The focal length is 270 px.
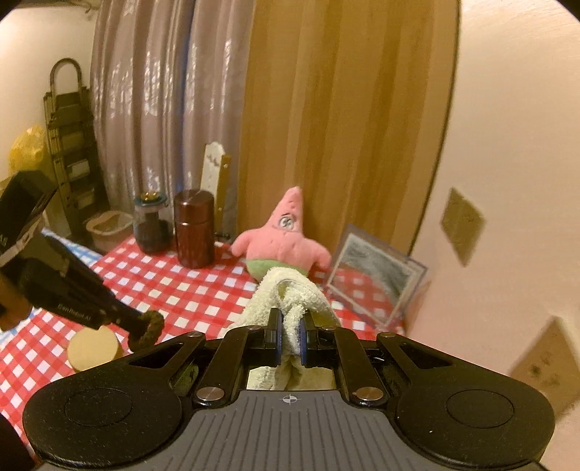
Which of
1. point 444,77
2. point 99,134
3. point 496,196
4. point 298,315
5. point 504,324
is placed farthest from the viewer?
point 99,134

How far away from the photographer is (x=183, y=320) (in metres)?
0.54

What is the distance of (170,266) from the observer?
69.1cm

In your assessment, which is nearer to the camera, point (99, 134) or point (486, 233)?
point (486, 233)

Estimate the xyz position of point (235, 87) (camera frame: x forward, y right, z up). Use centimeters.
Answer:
(132.6, -31.2, 93.8)

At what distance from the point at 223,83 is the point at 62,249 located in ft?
4.83

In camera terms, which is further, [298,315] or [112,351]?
[112,351]

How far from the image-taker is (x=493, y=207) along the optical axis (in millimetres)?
296

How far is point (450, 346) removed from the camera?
34.4 cm

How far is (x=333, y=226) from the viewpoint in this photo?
0.71 meters

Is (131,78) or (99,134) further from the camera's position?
(99,134)

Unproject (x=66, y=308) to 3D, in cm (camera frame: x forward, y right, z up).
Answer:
(16.2, -18.2, -4.7)

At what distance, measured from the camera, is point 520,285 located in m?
0.21

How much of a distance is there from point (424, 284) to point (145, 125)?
6.237 ft

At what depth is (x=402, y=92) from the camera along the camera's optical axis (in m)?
0.50

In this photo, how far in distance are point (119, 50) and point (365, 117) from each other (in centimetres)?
197.6

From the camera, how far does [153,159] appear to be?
1.67 meters

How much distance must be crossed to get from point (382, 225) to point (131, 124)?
1837 mm

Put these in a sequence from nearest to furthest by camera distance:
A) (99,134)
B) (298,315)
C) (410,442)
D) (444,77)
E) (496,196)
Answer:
(410,442)
(298,315)
(496,196)
(444,77)
(99,134)

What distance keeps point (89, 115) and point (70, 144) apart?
1.005 ft

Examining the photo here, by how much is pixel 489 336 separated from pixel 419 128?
19.14 inches

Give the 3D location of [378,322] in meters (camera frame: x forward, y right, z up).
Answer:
(0.559, 0.196, -0.156)

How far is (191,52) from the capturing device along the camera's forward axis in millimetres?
1234
